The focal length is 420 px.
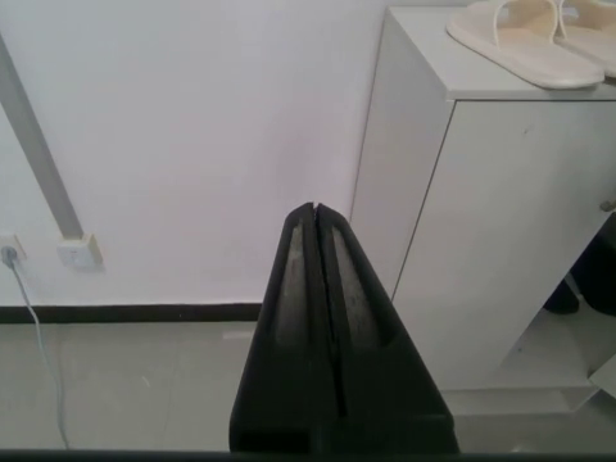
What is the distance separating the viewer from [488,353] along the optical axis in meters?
0.661

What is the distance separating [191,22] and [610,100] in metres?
0.445

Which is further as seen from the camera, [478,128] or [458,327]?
[458,327]

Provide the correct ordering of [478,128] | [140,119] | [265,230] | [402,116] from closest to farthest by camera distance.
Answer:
[478,128] < [402,116] < [140,119] < [265,230]

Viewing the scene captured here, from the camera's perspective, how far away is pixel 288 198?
689mm

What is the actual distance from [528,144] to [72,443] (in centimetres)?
81.9

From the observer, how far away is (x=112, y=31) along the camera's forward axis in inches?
19.62

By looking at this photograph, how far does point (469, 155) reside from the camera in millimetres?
384

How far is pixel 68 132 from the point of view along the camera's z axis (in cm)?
57.3

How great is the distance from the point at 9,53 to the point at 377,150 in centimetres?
48.3

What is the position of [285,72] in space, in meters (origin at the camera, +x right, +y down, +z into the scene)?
(-0.031, -0.212, 0.558)

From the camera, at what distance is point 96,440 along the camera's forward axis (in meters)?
0.710

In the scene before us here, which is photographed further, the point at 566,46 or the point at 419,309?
the point at 419,309

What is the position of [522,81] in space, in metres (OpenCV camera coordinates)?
(0.178, -0.124, 0.357)

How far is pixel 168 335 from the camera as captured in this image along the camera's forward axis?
845mm

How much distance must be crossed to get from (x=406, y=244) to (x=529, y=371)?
50.0 cm

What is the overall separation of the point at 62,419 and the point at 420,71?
815 millimetres

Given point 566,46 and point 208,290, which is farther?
point 208,290

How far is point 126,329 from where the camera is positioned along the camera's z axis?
33.23 inches

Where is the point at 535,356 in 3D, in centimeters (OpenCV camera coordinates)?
(42.3, 23.4, 79.8)

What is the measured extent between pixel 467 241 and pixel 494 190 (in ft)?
0.231

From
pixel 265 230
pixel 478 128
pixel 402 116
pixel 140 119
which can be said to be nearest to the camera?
pixel 478 128

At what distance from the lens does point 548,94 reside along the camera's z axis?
0.353m
